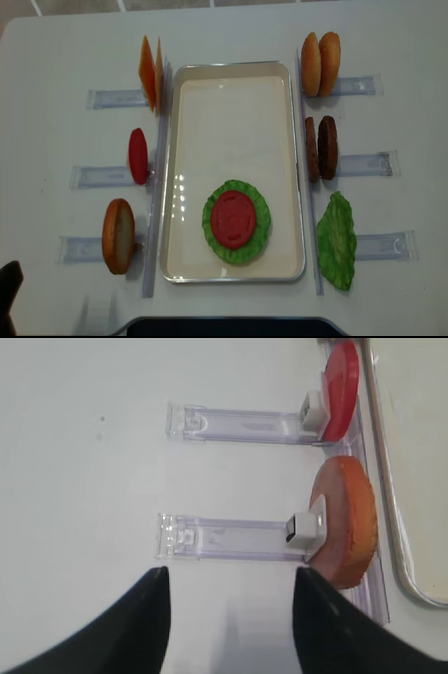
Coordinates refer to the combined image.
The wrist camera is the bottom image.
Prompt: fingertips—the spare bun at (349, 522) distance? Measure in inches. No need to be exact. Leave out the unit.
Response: 5

